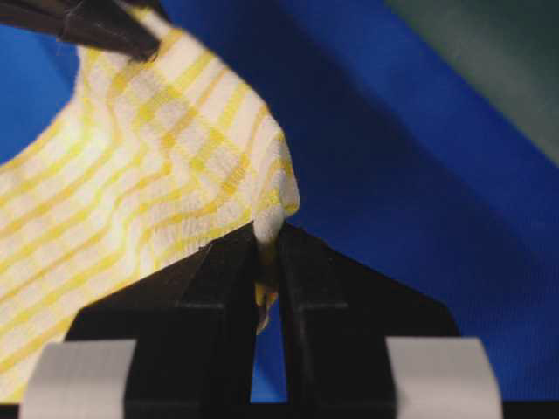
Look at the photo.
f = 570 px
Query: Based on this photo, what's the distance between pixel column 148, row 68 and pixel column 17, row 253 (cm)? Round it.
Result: Roughly 10 centimeters
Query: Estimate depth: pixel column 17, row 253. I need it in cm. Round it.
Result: Roughly 24 centimeters
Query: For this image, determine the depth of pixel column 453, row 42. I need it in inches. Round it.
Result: Roughly 10 inches
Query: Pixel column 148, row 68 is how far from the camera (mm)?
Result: Roughly 215 millimeters
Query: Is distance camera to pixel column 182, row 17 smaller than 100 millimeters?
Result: No
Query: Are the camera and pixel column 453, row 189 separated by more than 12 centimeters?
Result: Yes
